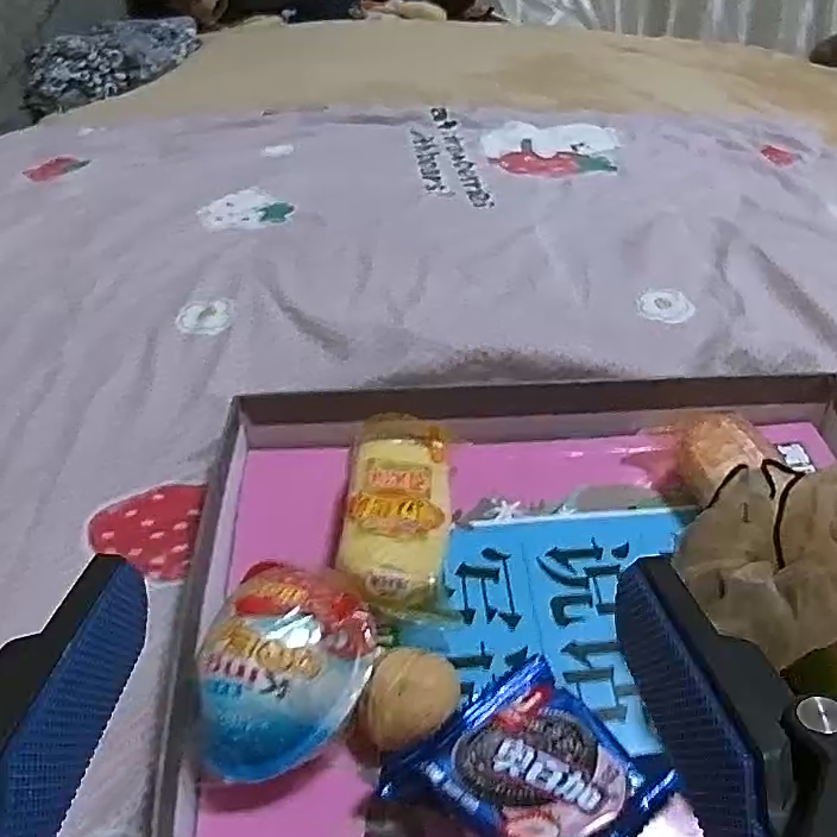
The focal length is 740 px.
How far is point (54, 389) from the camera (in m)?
0.37
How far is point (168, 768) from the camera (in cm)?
18.6
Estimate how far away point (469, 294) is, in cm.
43.1
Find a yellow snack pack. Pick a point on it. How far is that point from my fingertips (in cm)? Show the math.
Where the fingertips would meet: pixel (386, 560), depth ~ 13.1 cm
Yellow snack pack: pixel (396, 528), depth ~ 26.7 cm
Ahead = object depth - fingertip depth = 26.7 - 13.1 = 13.6 cm
Right of the fingertips ~ 0.3 cm
Down from the fingertips ~ 2.4 cm
Total distance = sqrt(ahead**2 + right**2 + down**2) = sqrt(13.6**2 + 0.3**2 + 2.4**2) = 13.8 cm
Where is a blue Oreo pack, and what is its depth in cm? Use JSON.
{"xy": [528, 769], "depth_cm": 18.6}
